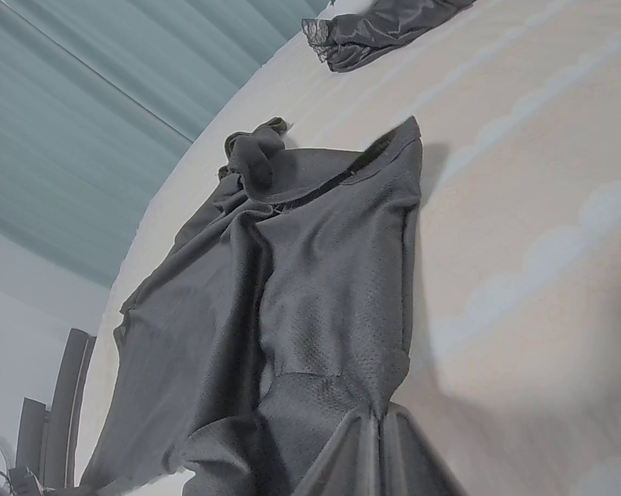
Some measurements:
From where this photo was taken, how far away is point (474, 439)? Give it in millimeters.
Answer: Approximately 73 mm.
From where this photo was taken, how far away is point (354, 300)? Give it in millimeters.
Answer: Approximately 123 mm.
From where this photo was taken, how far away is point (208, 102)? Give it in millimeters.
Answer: Approximately 1507 mm.
